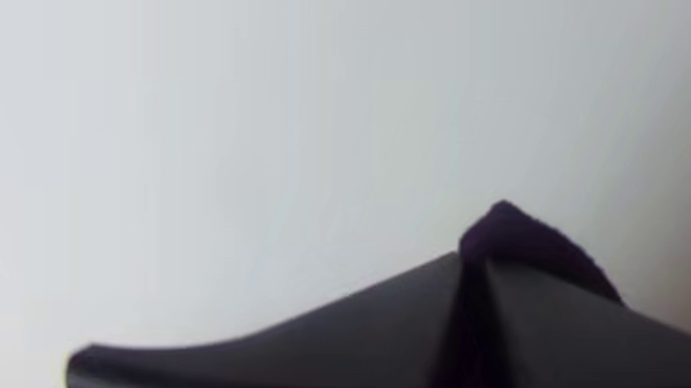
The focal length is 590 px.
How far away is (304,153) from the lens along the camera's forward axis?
0.250 meters

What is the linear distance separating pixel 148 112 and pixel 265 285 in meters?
0.097

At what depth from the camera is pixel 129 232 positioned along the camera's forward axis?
0.940ft

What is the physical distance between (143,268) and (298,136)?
115 mm

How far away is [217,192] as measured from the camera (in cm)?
26.7

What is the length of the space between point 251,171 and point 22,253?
172 millimetres

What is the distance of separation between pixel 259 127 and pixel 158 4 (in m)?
0.075

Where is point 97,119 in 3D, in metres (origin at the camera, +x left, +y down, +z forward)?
(0.126, -0.033, 0.273)

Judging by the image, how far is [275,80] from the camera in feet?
0.801

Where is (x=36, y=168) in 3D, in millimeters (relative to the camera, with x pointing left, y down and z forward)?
(174, -8, 293)

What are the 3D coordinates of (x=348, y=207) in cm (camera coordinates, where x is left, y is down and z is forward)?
(-0.1, 0.6, 25.3)

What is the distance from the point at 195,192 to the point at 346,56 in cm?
9.7

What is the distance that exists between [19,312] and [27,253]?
0.049m

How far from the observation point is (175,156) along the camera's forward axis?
26.7 centimetres

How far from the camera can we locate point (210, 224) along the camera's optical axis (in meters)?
0.272

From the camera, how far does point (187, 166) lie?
26.7 centimetres

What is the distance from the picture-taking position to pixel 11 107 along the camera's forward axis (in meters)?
0.288

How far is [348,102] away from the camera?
0.784 ft
